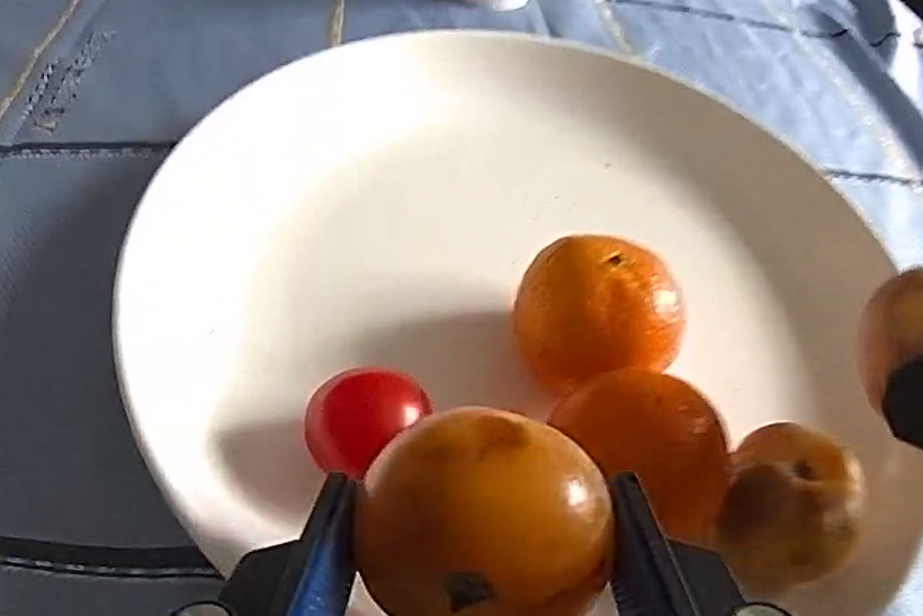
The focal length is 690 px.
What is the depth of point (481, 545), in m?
0.098
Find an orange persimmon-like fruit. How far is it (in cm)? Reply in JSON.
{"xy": [485, 532], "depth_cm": 9.8}
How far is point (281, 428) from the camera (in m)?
0.177
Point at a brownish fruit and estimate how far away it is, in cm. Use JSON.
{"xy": [791, 506], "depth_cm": 15.1}
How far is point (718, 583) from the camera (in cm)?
8.7
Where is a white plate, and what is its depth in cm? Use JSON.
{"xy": [311, 211], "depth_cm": 22.5}
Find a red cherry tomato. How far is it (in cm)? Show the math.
Position in the image: (367, 416)
Edges: (311, 458), (403, 374)
Size in the image = sqrt((403 - 311)^2 + (458 - 374)^2) = 125 px
Physical size ≈ 2.9 cm
Distance from the camera = focal length * physical size / size in the image = 690 * 2.9 / 125 = 16.0 cm
